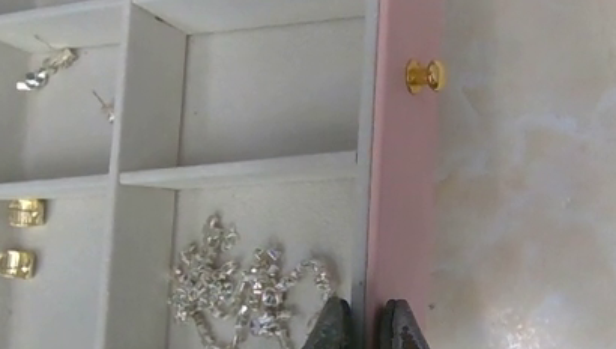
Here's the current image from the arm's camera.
Along the viewing direction, how far away is the surface at (x=77, y=348)? A rough figure will do. Say it as you would aloud.
Nine inches
Who is nearer to the camera, the surface at (x=140, y=250) or the surface at (x=389, y=54)?
The surface at (x=389, y=54)
Give me the range from the camera to the surface at (x=537, y=196). A rough figure will do. Say it as you would aloud.
Eight inches
